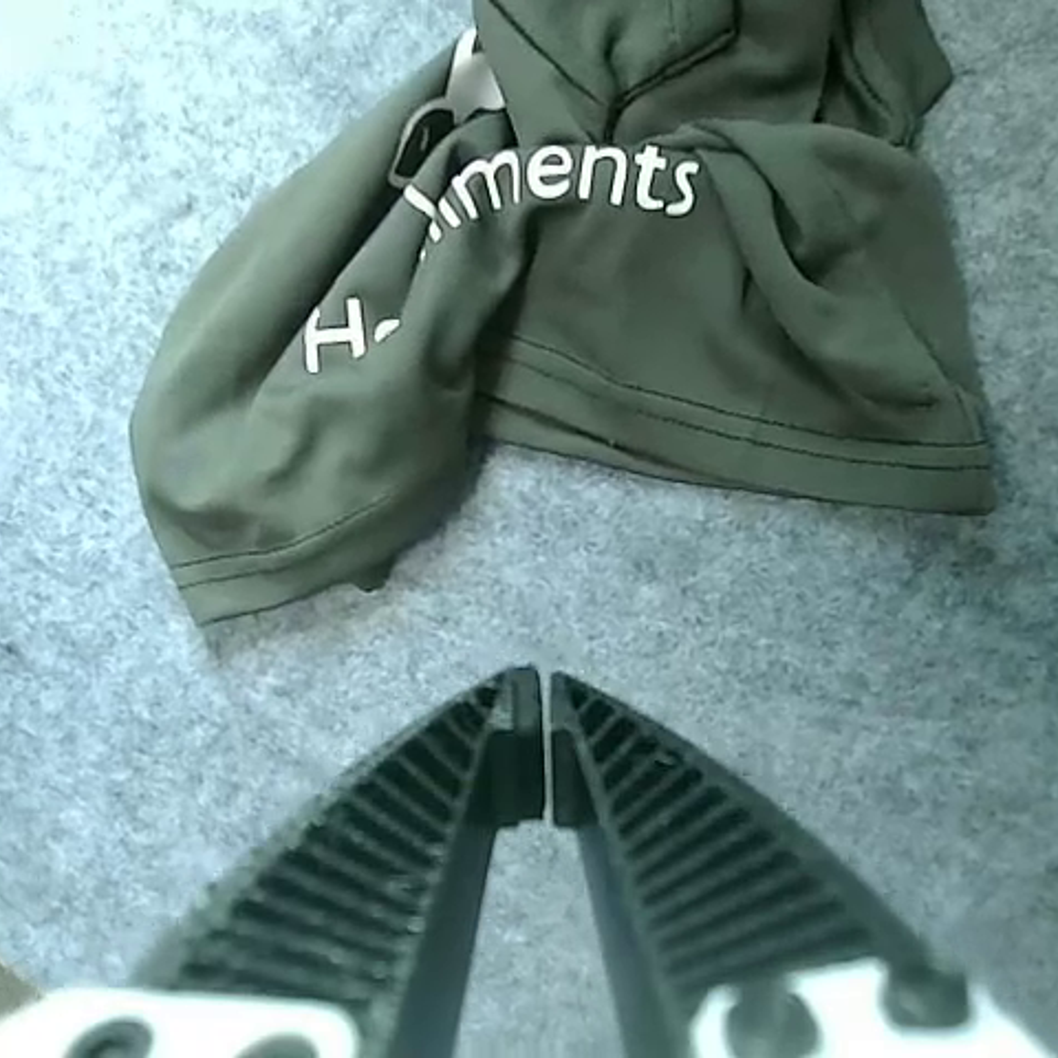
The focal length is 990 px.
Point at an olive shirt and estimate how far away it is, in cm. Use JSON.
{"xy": [624, 289], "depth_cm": 25.7}
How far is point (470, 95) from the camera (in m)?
0.268
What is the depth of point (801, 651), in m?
0.270
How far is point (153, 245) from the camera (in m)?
0.309
